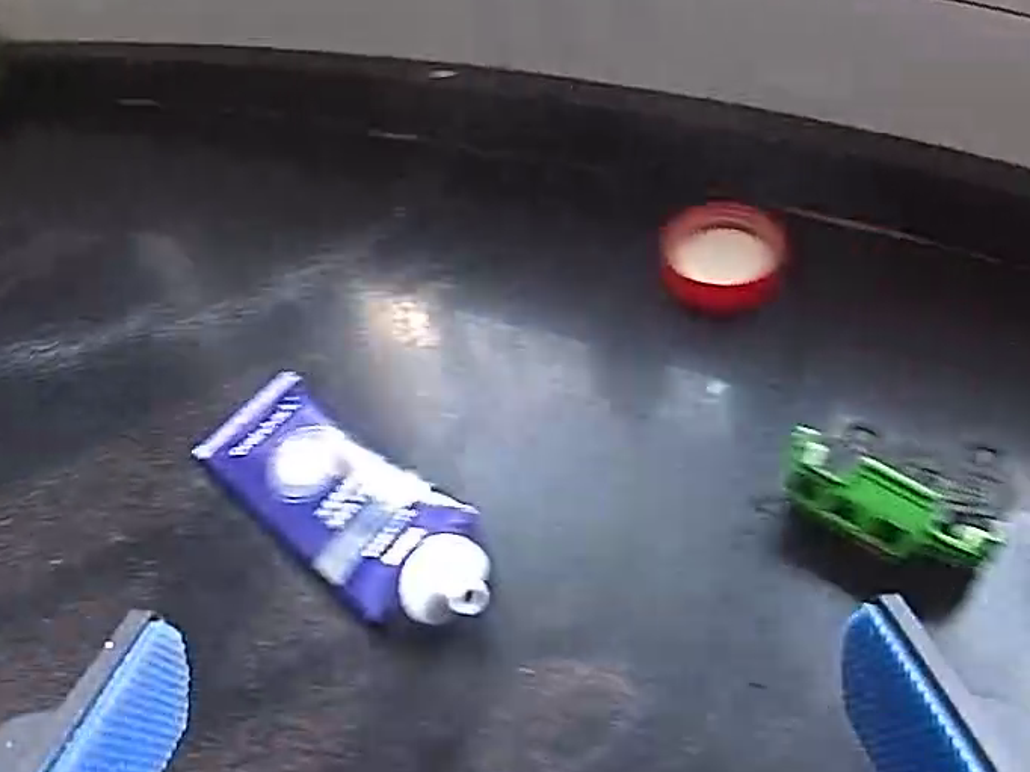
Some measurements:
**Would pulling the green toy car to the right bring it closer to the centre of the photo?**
No

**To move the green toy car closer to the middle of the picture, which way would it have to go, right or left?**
Left

